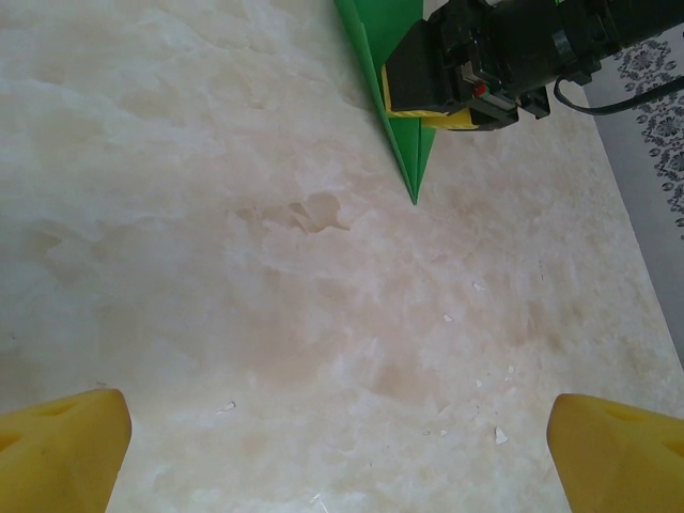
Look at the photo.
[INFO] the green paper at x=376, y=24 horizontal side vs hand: right
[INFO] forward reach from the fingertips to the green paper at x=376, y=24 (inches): 12.8
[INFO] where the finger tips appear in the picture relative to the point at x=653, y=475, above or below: above
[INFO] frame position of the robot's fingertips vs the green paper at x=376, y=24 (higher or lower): lower
